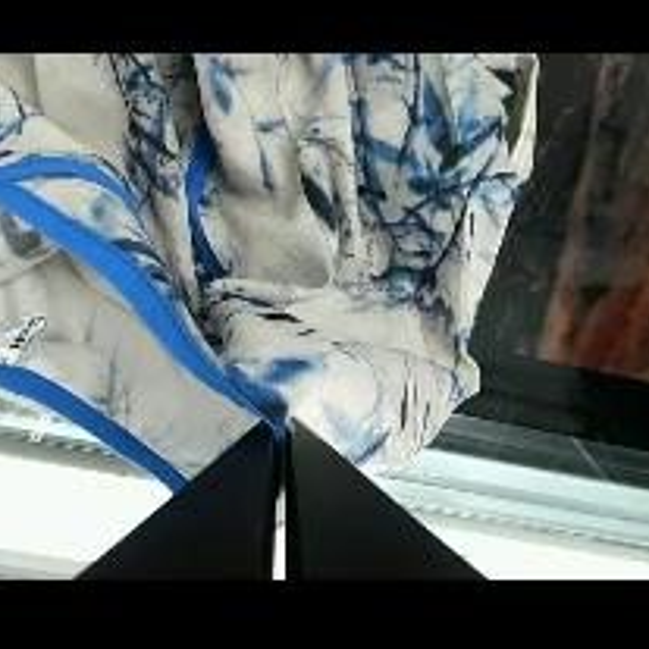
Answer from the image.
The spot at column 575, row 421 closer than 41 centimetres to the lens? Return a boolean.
false
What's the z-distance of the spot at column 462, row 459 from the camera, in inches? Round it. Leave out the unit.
21
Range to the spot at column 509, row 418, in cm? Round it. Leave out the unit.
52
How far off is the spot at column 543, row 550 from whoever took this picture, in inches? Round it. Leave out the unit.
22
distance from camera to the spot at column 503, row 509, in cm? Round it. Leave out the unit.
54
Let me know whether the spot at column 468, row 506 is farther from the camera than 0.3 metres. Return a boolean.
true
